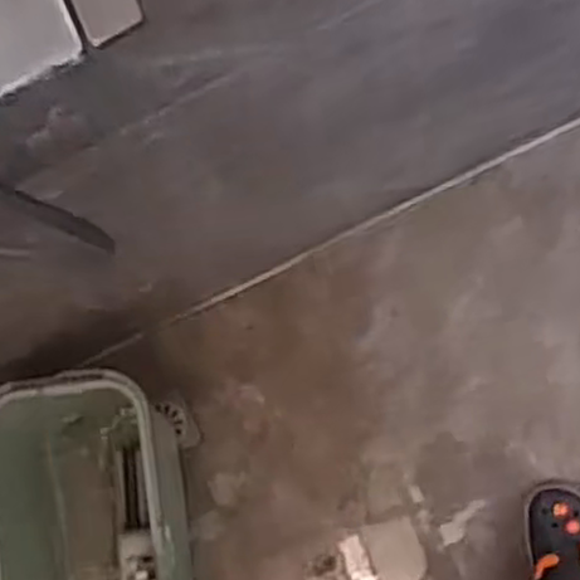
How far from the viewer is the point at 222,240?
4.161ft

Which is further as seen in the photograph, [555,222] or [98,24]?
[555,222]

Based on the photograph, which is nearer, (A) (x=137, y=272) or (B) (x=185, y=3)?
(B) (x=185, y=3)

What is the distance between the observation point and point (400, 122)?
113.8 cm

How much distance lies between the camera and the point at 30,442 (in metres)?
1.324

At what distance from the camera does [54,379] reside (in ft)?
4.034

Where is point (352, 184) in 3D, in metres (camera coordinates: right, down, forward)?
(0.085, -0.135, 1.254)

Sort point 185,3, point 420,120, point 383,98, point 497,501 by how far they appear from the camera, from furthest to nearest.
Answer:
point 497,501, point 420,120, point 383,98, point 185,3

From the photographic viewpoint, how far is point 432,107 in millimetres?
1148

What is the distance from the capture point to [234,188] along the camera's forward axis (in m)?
1.116

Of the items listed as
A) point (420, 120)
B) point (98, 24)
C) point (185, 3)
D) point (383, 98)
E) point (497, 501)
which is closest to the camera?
point (98, 24)

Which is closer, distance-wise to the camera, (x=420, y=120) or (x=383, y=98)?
(x=383, y=98)

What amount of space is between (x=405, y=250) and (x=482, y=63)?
0.344m

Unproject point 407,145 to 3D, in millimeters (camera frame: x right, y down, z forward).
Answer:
(148, -175, 1185)

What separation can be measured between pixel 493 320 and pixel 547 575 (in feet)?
1.268

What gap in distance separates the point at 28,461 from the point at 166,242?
39.8 cm

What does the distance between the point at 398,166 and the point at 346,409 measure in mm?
434

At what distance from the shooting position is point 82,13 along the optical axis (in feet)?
1.345

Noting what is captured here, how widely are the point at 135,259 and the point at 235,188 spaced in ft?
0.588

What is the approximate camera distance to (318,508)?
136.7cm

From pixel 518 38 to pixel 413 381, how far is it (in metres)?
0.503

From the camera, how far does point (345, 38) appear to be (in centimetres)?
87.4

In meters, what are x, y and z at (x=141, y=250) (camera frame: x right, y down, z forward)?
(-0.185, -0.044, 1.196)
